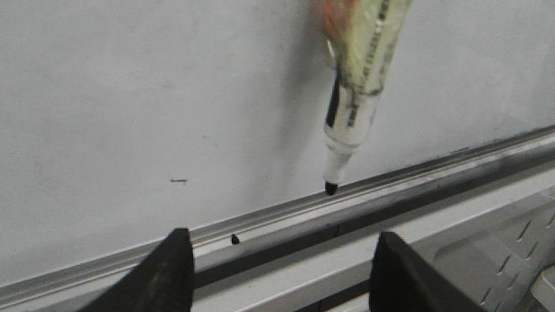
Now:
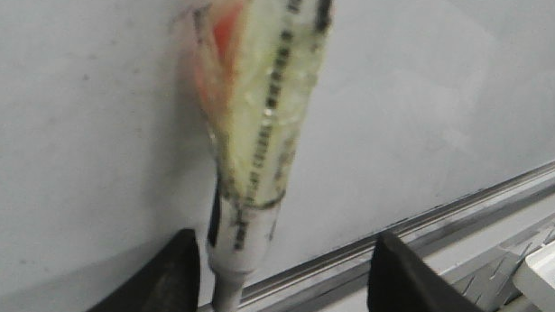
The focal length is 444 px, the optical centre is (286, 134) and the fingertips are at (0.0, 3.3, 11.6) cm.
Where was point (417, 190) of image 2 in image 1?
[478, 122]
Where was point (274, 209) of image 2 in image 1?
[376, 97]
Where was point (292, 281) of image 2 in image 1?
[373, 188]
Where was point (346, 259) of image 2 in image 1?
[416, 176]
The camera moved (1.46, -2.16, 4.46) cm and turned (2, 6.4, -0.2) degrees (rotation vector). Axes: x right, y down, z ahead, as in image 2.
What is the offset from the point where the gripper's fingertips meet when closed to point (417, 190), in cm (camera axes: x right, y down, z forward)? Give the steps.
Match in image 1: (478, 122)
Lens distortion: small
With the camera's turn undone = (478, 122) rotated by (-2, -6.4, 0.2) degrees = (422, 138)
Parallax in y = 138 - 190 = -52 px
Pixels from centre = 138 - 134 = 4 px
Depth = (focal length × move down - pixels from centre × move ahead) / parallax = (444 × (-2.16) - 4 × 4.46) / (-52) = (-959.04 - 17.84) / (-52) = -976.88 / (-52) = 18.8 cm
Right of the camera = (x - centre x) × depth / focal length = (417 - 286) × 18.8 / 444 = 5.5 cm
Down from the camera = (y - centre y) × depth / focal length = (190 - 134) × 18.8 / 444 = 2.4 cm
From the fingertips = (right, down, depth) - fingertips = (5.5, 2.4, 18.8) - (0.0, 3.3, 11.6) = (5.5, -0.9, 7.2) cm
Between the fingers? no
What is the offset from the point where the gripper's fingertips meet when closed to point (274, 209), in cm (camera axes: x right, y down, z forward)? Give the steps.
Match in image 1: (376, 97)
Lens distortion: small
With the camera's turn undone = (376, 97) rotated by (-2, -6.4, 0.2) degrees = (325, 113)
Parallax in y = 113 - 209 = -96 px
Pixels from centre = 113 - 134 = -21 px
Depth = (focal length × move down - pixels from centre × move ahead) / parallax = (444 × (-2.16) - (-21) × 4.46) / (-96) = (-959.04 - (-93.66)) / (-96) = -865.38 / (-96) = 9.0 cm
Right of the camera = (x - centre x) × depth / focal length = (274 - 286) × 9.0 / 444 = -0.2 cm
Down from the camera = (y - centre y) × depth / focal length = (209 - 134) × 9.0 / 444 = 1.5 cm
From the fingertips = (right, down, depth) - fingertips = (-0.2, 1.5, 9.0) - (0.0, 3.3, 11.6) = (-0.2, -1.8, -2.6) cm
Between the fingers? no
